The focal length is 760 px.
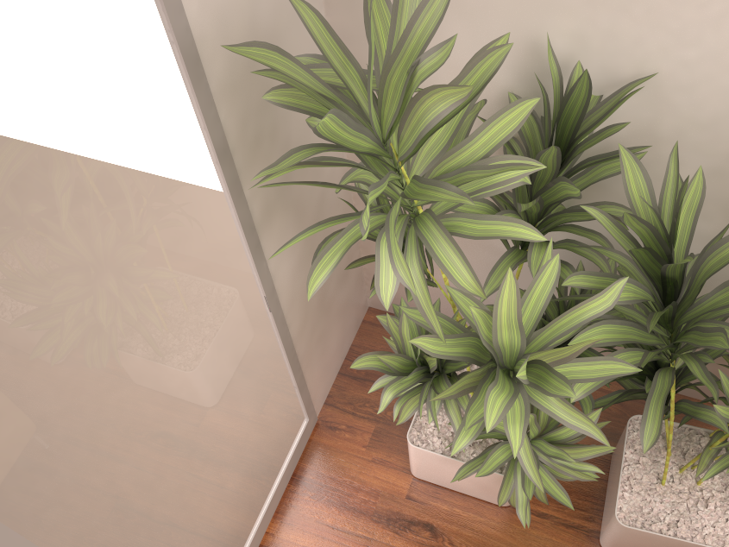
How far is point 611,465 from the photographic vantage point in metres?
2.84

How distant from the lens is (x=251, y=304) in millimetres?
2236

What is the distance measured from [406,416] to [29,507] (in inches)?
42.7

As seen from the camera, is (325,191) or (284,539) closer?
(325,191)

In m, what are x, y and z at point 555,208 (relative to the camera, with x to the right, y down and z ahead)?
(0.54, -0.18, 2.16)

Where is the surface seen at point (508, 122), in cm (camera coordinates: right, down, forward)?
(30, -31, 160)

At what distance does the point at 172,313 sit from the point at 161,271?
13 cm

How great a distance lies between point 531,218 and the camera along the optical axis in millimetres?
2181

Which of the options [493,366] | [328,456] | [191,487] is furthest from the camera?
[328,456]

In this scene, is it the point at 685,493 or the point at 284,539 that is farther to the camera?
the point at 284,539

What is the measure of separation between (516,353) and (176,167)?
2.79ft

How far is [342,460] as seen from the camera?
2.99 meters

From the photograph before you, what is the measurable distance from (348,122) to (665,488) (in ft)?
6.11

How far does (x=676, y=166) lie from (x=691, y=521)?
132 cm

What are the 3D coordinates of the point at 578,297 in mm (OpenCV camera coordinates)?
(563, 63, 1995)

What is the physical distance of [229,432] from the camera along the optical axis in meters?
2.31

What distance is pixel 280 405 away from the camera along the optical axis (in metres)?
2.67

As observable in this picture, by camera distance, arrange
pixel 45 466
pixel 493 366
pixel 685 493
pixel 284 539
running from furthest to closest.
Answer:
pixel 284 539, pixel 685 493, pixel 493 366, pixel 45 466

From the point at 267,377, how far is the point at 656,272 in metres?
1.27

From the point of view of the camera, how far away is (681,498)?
2.50 m

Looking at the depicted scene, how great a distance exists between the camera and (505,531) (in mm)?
2761

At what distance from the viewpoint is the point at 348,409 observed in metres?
3.12
